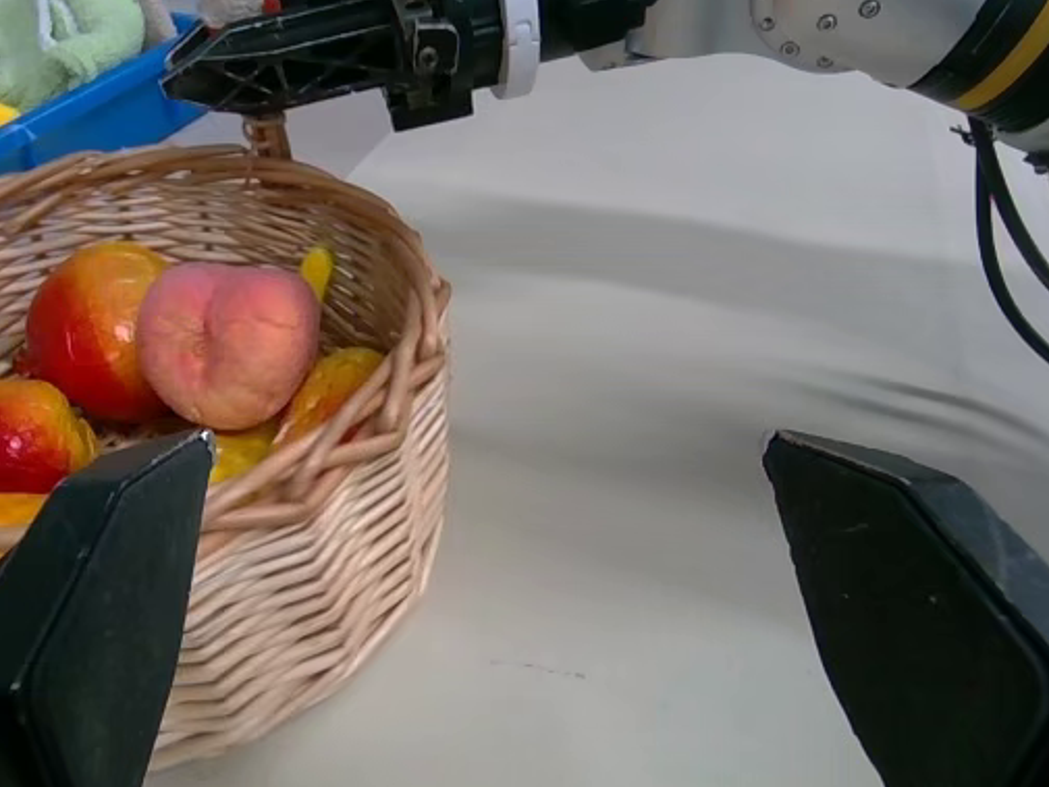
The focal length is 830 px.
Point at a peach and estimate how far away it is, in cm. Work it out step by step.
Position in the image: (227, 333)
Endpoints: (138, 341), (314, 353)
Span in pixels = √((314 − 138)² + (353 − 341)²) = 176 px
Actual span ≈ 6.0 cm
Depth = focal length × actual span / span in pixels = 830 × 6.0 / 176 = 28.3 cm
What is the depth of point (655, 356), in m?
0.369
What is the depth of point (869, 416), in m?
0.332
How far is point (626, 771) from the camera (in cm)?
23.3
